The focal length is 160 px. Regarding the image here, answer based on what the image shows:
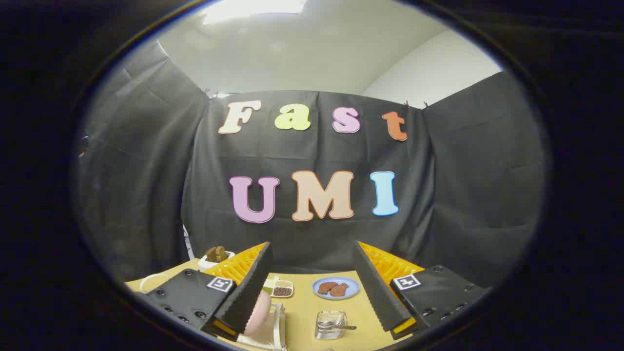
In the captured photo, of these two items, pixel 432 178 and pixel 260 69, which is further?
pixel 260 69

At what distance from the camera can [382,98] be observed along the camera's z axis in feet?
6.00

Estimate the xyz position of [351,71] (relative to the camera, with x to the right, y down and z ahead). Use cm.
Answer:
(56.4, -194.9, 184.8)

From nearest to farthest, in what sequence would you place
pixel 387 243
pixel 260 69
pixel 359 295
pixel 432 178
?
1. pixel 359 295
2. pixel 387 243
3. pixel 432 178
4. pixel 260 69

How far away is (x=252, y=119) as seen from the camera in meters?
1.02

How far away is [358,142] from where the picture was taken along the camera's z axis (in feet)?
3.34

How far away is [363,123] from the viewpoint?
105.8cm

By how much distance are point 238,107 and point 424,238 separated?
178.0cm

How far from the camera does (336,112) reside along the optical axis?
107.0 centimetres

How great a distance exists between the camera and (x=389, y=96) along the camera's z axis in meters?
1.67

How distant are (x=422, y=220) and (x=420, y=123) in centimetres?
90.8

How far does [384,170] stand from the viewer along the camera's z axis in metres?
0.98

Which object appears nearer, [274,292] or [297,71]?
[274,292]

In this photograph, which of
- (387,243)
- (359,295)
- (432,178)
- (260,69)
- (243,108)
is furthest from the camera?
(260,69)

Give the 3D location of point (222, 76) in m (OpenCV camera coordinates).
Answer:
(-1.450, -1.885, 1.614)

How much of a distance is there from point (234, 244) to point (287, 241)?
34.2 centimetres

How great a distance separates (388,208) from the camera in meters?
0.90

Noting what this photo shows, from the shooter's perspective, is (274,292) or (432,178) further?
(432,178)

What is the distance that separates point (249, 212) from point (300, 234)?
1.073ft

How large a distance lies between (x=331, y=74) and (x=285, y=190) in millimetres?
2263

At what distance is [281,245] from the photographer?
843mm

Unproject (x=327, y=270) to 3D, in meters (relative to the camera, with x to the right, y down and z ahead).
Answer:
(0.078, 0.608, 0.817)

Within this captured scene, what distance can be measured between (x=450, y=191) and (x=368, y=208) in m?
0.60
